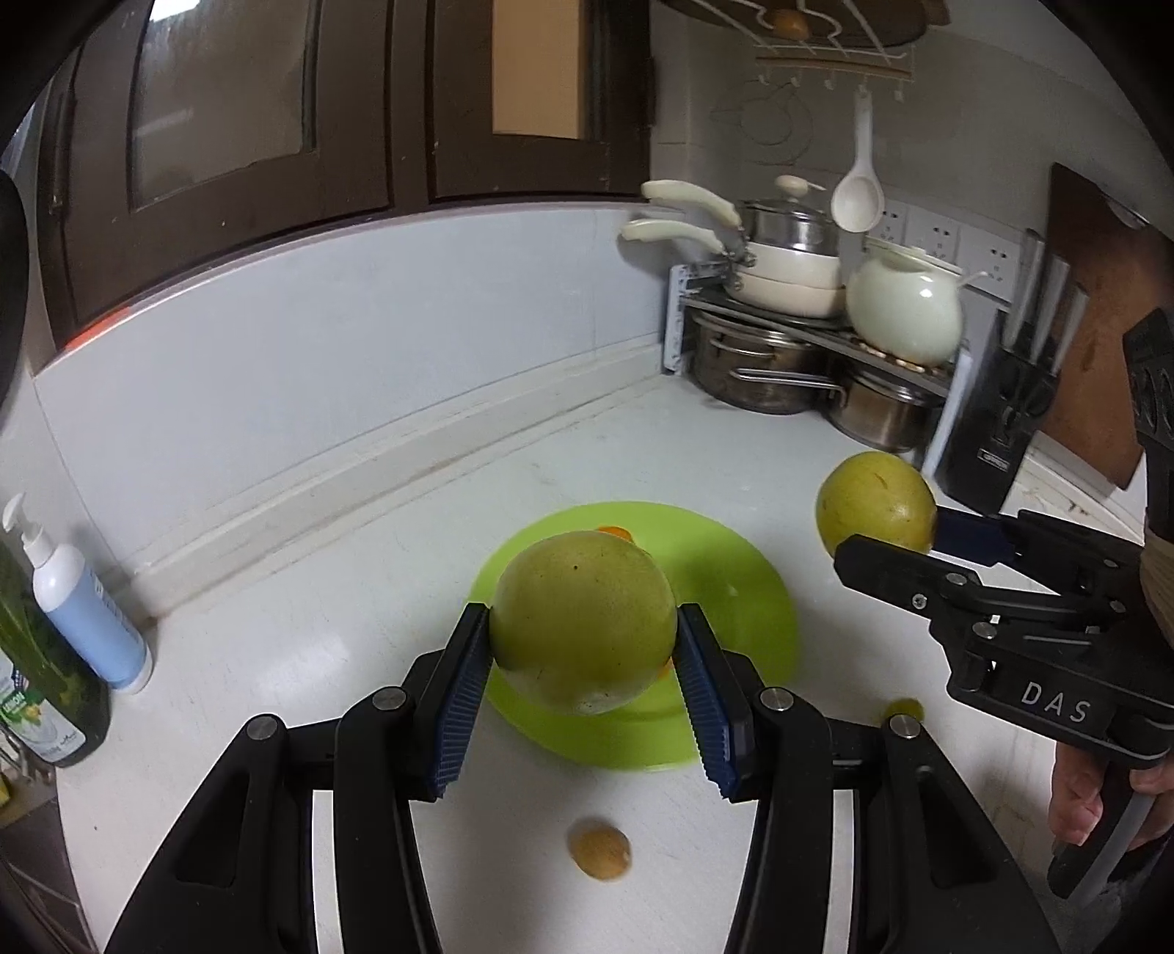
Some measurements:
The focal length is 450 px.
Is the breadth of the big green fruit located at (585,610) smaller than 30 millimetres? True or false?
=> false
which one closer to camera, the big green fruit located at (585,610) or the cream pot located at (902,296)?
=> Looks like the big green fruit.
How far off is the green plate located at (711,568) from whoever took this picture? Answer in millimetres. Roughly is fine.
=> It's about 326 millimetres away.
